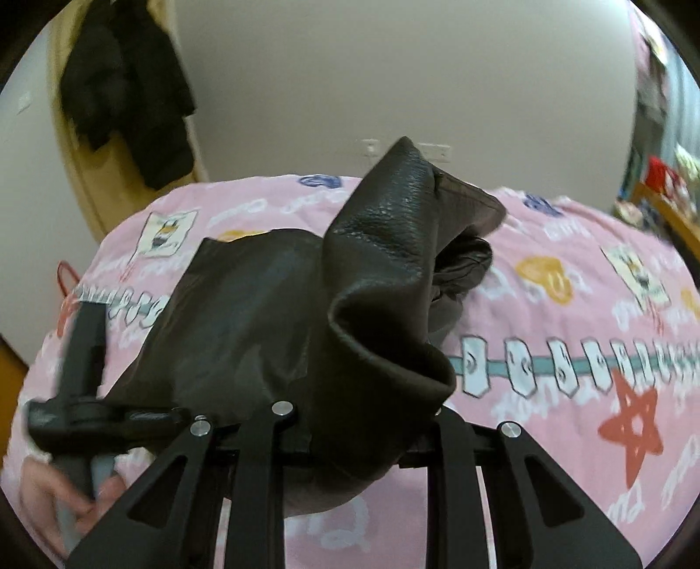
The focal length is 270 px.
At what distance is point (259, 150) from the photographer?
1.539m

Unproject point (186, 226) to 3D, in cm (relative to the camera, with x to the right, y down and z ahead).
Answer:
(-40.3, -14.8, 55.5)

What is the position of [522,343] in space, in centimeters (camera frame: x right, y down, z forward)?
(21.4, 7.0, 28.3)

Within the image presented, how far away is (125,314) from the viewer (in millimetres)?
363

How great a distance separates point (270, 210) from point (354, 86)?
107.3 centimetres

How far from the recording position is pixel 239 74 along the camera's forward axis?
1127 mm

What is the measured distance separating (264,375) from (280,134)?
161.1cm

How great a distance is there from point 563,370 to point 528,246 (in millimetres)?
253

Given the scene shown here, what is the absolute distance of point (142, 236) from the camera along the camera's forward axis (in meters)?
0.532

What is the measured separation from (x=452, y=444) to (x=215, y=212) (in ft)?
2.214

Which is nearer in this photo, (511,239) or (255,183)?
(511,239)

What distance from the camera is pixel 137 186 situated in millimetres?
1158

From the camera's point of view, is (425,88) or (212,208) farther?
(425,88)

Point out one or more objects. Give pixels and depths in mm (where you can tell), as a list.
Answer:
- bed (569, 307): 307 mm
- dark coat (127, 96)

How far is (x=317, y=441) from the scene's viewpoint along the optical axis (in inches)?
2.76

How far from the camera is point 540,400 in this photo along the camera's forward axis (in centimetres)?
22.5

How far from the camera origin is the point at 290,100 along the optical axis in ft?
4.075

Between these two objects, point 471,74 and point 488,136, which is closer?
point 471,74
